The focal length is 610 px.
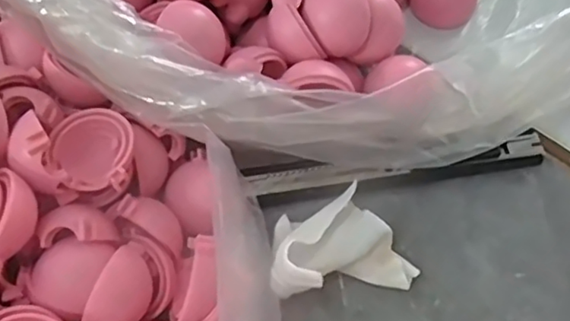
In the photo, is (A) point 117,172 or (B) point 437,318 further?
(B) point 437,318

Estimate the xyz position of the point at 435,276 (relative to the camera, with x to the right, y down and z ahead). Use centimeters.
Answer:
(5.5, 4.3, 22.8)

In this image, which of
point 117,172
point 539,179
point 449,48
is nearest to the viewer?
point 117,172

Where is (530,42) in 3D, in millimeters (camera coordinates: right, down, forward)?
(97, -47, 244)

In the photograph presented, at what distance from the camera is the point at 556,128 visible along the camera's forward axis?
252mm

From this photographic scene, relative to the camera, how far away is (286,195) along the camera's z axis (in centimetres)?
23.6

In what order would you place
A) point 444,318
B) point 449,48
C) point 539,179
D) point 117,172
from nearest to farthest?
point 117,172
point 444,318
point 539,179
point 449,48

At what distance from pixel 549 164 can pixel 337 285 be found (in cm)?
10.1

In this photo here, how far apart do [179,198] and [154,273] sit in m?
0.030

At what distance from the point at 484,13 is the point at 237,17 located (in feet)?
0.382

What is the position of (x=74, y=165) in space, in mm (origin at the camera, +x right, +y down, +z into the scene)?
(-72, 2, 206)

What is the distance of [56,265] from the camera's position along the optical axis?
0.623 feet

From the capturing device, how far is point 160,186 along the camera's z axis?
22.2 centimetres

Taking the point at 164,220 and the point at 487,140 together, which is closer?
the point at 164,220

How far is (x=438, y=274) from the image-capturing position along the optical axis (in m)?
0.228

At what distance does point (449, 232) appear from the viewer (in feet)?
0.775

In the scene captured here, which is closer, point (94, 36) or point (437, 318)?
point (94, 36)

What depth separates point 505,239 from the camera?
23.8 cm

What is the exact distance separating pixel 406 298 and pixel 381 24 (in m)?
0.103

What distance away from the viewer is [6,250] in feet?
0.599

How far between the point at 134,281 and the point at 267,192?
6.2cm

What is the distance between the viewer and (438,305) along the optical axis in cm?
22.5

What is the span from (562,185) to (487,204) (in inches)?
1.30
